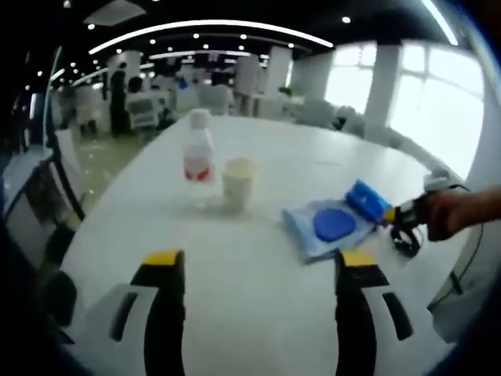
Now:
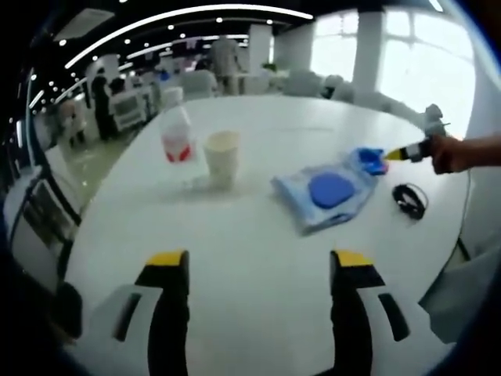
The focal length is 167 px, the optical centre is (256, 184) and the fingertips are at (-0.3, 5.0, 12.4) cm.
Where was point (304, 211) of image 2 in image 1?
[307, 242]
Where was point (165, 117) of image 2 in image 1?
[189, 137]
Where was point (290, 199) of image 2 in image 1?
[295, 230]
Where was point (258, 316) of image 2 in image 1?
[256, 334]
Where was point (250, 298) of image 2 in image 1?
[250, 317]
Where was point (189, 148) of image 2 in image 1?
[209, 170]
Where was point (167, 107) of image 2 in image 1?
[193, 127]
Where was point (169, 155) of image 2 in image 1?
[187, 172]
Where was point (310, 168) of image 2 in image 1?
[316, 202]
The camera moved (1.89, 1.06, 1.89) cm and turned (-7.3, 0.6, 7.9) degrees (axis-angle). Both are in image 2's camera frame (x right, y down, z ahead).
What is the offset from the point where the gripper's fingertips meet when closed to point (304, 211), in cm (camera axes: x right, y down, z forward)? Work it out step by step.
Same point in image 1: (307, 242)
Lens distortion: small
Without the rotation = (307, 242) rotated by (7.3, -0.6, -7.9) degrees = (309, 212)
Parallax in x = 309 - 304 = 5 px, too small to triangulate
Estimated depth ≈ 24.2 cm
Right of the camera ≈ 7.1 cm
Down from the camera ≈ 4.1 cm
Offset = (right, down, depth) - fingertips = (7.1, 4.1, 24.2) - (-0.3, 5.0, 12.4) = (7.4, -0.9, 11.8) cm
Between the fingers? no
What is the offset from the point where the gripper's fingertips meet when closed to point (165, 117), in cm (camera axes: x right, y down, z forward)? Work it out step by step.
Same point in image 1: (189, 137)
Lens distortion: too large to triangulate
Estimated depth ≈ 20.2 cm
Right of the camera ≈ -13.3 cm
Down from the camera ≈ -9.6 cm
Offset = (right, down, depth) - fingertips = (-13.3, -9.6, 20.2) - (-0.3, 5.0, 12.4) = (-13.0, -14.6, 7.8) cm
Between the fingers? no
